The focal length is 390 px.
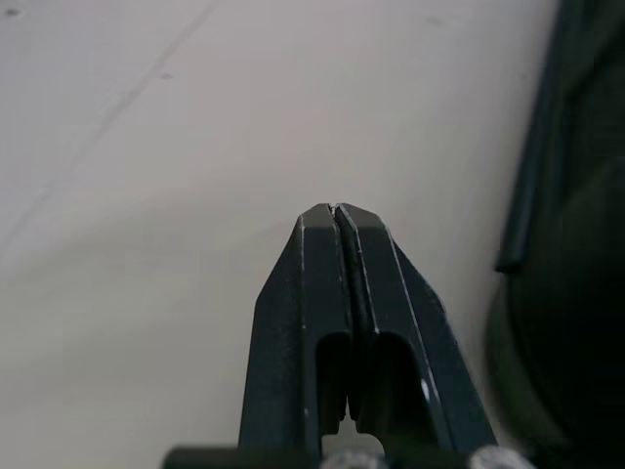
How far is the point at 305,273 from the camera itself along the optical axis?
0.064 meters

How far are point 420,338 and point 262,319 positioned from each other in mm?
24

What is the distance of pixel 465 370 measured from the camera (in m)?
0.056

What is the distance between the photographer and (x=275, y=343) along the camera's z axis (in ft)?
0.187

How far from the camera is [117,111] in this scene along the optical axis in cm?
18.8

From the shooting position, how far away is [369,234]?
72 millimetres

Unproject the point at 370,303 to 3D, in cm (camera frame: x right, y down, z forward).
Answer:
(0.9, 1.1, 6.1)

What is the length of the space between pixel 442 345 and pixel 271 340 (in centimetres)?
2.6

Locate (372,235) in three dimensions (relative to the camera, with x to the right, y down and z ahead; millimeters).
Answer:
(11, 0, 71)

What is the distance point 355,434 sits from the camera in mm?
72

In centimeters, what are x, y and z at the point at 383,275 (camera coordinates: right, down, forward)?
(1.2, 0.7, 6.5)

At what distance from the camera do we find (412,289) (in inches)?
2.52

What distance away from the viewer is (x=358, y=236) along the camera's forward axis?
0.071m

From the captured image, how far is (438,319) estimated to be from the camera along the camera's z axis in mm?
61
